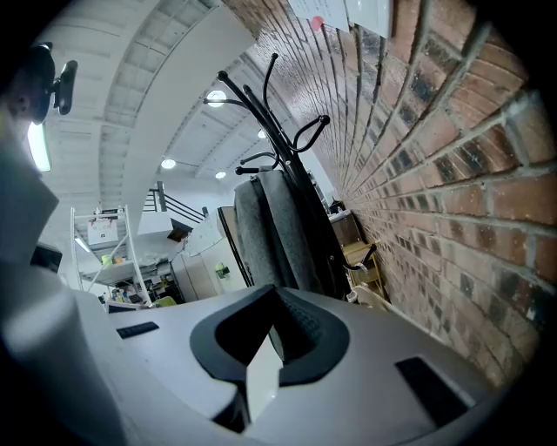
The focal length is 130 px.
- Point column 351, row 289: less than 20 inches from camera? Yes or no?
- Yes.
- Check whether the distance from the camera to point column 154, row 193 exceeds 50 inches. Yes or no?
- Yes.
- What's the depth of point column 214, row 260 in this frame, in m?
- It's roughly 1.816 meters from the lens.
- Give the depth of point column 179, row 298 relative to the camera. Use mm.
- I'd say 2773 millimeters.
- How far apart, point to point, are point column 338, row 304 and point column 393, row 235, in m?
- That's roughly 0.789 meters.
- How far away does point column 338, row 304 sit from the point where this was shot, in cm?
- It's about 6.9 centimeters away.
